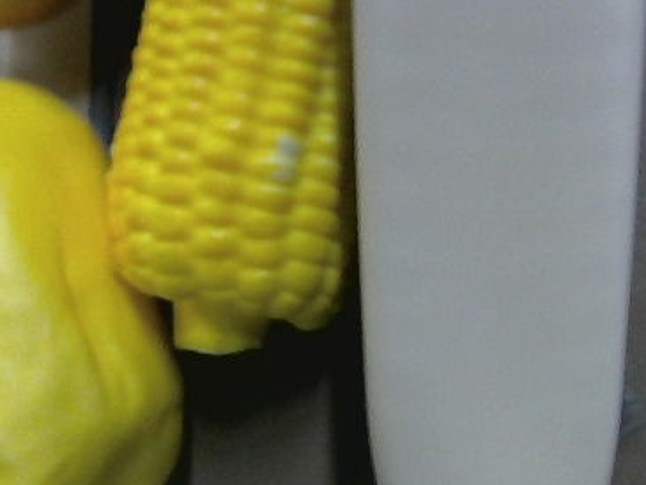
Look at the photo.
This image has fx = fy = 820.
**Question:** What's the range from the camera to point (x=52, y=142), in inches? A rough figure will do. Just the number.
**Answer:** 6

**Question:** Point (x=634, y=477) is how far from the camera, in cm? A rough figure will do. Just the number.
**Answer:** 16

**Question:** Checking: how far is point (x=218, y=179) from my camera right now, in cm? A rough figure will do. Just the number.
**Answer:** 14

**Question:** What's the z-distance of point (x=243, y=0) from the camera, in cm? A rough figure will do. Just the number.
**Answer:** 14

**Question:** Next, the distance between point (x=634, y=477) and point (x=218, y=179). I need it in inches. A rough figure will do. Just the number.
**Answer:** 4

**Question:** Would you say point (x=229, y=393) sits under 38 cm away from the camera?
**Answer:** Yes

